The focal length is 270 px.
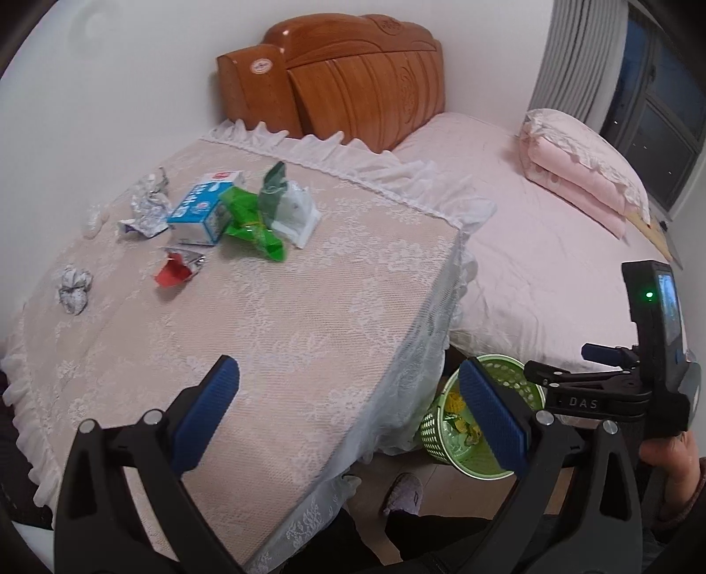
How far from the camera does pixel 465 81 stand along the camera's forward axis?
1.231 m

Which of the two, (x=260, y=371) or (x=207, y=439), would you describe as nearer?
(x=207, y=439)

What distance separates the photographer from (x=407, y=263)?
0.907ft

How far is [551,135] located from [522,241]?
58.7 cm

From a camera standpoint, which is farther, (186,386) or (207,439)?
(186,386)

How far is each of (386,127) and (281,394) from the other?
985mm

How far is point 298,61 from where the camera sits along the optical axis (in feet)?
1.613

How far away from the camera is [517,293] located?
63.7 cm

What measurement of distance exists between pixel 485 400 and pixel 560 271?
0.886 meters

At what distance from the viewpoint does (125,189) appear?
397 mm

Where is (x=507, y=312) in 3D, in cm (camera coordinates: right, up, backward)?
(40.7, -6.4, -60.6)

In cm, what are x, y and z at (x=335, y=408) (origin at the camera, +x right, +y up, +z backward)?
(-1.0, -9.3, -19.6)

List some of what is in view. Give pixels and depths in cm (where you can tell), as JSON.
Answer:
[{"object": "lace-covered bench", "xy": [309, 309]}, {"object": "white packet", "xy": [297, 211], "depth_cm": 28.6}, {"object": "shiny green wrapper", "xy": [252, 225], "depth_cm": 25.9}, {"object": "red scrap", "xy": [177, 270], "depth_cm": 25.7}, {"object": "small foil ball", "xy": [75, 287]}]

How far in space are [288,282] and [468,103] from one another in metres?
1.826

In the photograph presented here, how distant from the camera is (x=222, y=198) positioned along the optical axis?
26.2 centimetres

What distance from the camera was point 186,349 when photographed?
22.2 centimetres

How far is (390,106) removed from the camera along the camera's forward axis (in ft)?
2.738

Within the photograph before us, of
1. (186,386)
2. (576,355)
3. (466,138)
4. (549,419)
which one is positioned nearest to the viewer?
(549,419)
